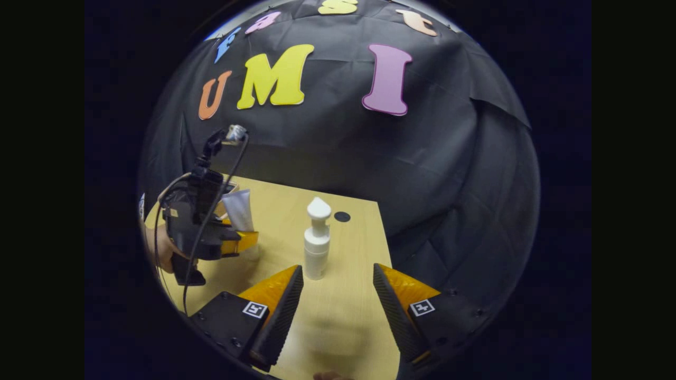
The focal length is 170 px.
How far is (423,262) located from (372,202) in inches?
20.70

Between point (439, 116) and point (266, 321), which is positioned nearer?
point (266, 321)

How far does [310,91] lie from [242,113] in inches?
13.20

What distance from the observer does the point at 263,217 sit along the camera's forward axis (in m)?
0.547

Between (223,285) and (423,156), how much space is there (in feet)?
2.720

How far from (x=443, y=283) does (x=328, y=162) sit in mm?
874

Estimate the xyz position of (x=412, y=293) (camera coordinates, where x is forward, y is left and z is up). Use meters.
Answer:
(0.093, -0.051, -0.066)

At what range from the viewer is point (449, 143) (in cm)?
57.6

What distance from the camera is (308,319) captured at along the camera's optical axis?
0.892 feet

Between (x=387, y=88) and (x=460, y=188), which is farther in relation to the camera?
(x=460, y=188)

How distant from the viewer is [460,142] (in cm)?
56.3

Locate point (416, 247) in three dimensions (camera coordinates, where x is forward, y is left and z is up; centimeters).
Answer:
(90.8, -47.9, -27.2)

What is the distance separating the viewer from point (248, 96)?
549mm

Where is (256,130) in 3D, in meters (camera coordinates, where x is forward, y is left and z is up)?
(0.632, 0.338, 0.372)

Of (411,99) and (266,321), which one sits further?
(411,99)

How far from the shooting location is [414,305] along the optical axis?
0.072 m

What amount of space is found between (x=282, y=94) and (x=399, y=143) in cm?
51.9

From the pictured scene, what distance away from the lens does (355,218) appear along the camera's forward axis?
62.0 cm

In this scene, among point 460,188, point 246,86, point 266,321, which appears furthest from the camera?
point 460,188

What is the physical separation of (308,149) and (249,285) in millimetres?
584

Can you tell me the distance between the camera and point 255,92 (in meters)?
0.535

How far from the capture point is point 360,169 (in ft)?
2.249

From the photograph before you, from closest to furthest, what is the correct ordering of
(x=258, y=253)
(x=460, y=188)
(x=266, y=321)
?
(x=266, y=321)
(x=258, y=253)
(x=460, y=188)
